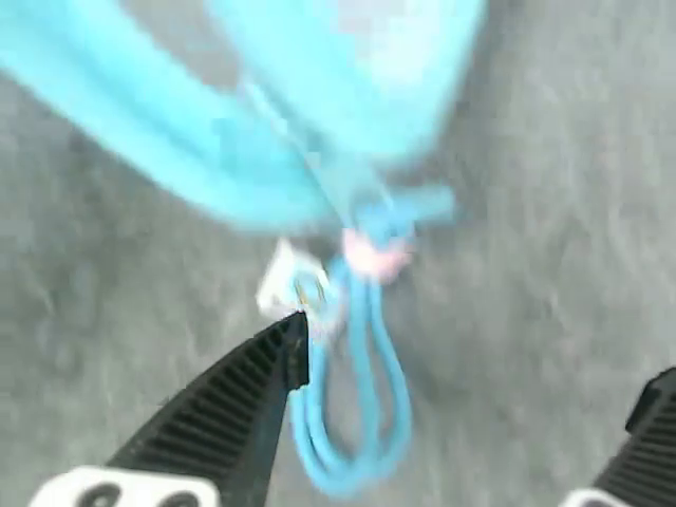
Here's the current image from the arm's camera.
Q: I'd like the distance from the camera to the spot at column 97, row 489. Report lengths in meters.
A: Looks like 0.07 m.
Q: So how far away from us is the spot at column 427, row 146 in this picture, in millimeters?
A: Roughly 182 mm.
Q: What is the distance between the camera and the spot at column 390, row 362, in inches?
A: I'd say 7 in.
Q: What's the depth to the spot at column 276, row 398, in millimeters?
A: Roughly 107 mm.
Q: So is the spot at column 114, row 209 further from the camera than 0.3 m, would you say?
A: No.
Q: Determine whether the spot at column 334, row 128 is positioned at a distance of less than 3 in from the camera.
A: No.
